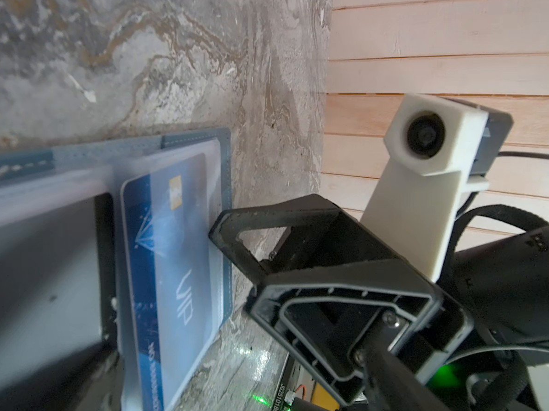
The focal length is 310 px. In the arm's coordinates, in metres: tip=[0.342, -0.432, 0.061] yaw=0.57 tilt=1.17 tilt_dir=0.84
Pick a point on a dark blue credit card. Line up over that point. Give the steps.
Dark blue credit card: pixel (165, 198)
Where the gripper would land: (149, 333)
Offset right in the image ≈ 0.010 m
Offset up in the image ≈ 0.042 m
Image right, in the arm's axes = (cos(yaw), sin(yaw)) = (cos(0.57), sin(0.57)) = (0.842, 0.540)
Image up, in the arm's axes = (-sin(yaw), cos(yaw)) = (-0.540, 0.842)
Move = offset right × image right + offset up × image up = 0.010 × (0.842, 0.540) + 0.042 × (-0.540, 0.842) = (-0.014, 0.041) m
Target = tip + move = (0.342, -0.432) + (-0.014, 0.041) = (0.328, -0.391) m
Length of the move = √((-0.014)² + 0.041²) = 0.043 m
Lined up before the move (within 0.02 m)? 0.043 ≥ 0.02, so no
